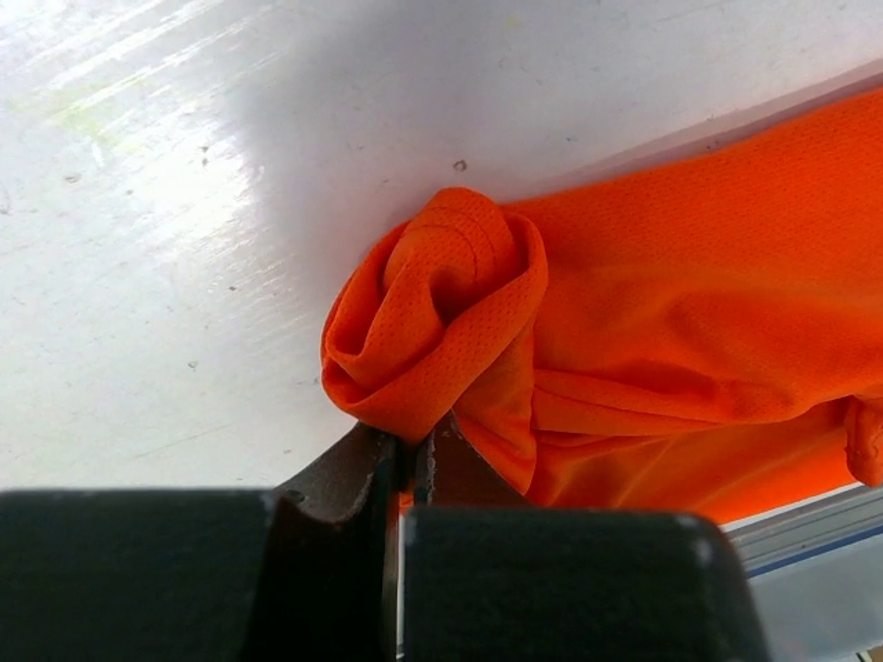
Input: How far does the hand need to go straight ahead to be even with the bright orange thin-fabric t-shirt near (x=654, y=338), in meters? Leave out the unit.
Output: 0.021
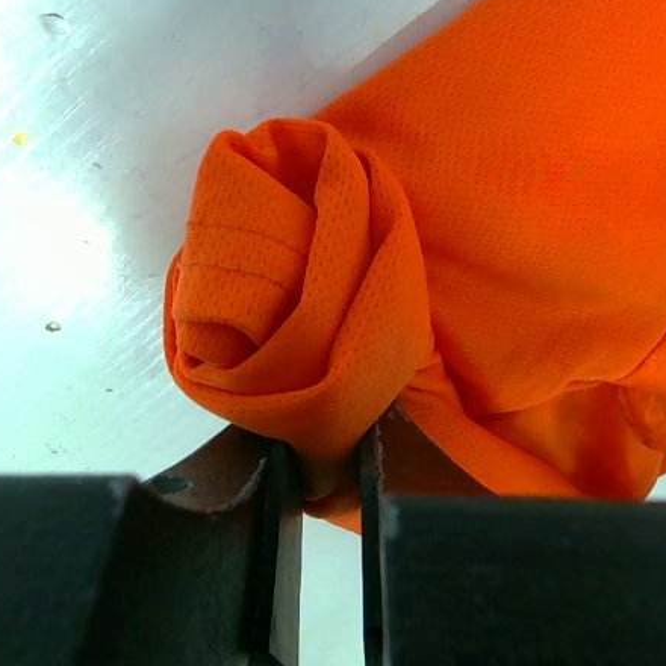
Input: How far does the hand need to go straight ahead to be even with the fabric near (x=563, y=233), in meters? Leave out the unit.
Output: 0.020
